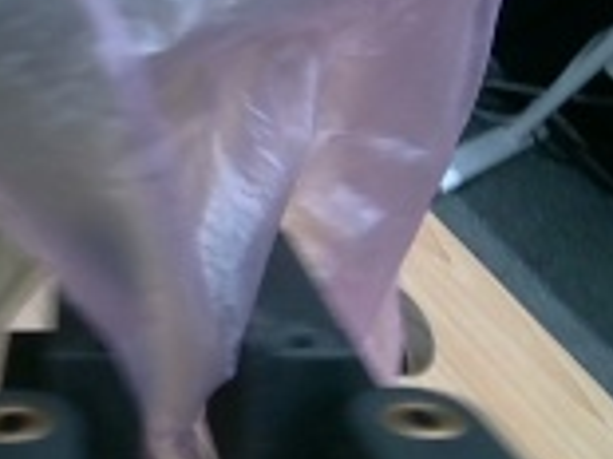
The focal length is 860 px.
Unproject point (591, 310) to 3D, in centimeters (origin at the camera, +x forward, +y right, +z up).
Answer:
(177.3, 51.0, -15.1)

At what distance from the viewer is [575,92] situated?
1923 millimetres

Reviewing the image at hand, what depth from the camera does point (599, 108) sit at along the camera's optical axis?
208.4cm

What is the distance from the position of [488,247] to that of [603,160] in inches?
21.50

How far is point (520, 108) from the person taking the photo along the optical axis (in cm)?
204.2

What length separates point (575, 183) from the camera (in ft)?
6.72

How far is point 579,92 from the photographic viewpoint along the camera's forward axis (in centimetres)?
206.5

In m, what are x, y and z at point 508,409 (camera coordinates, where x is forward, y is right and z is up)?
(0.381, 0.079, -0.073)

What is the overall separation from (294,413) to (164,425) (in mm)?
13

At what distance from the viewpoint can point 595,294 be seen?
1812 mm

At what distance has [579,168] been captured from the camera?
2102mm

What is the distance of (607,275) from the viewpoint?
188.4 cm

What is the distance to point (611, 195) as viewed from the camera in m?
2.10

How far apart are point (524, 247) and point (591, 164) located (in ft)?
1.41

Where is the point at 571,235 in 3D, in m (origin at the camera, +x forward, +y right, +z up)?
(1.907, 0.512, -0.011)
